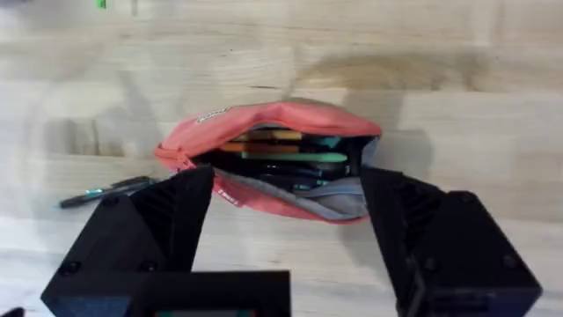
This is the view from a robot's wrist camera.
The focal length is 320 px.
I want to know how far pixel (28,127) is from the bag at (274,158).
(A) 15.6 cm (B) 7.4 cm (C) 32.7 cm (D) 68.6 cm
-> C
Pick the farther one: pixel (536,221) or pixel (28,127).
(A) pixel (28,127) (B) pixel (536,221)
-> A
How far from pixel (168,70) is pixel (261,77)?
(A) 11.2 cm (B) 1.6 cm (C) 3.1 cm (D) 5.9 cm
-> A
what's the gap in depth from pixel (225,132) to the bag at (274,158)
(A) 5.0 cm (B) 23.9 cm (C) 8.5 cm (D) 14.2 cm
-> A
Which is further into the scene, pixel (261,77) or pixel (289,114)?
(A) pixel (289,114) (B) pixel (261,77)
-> B
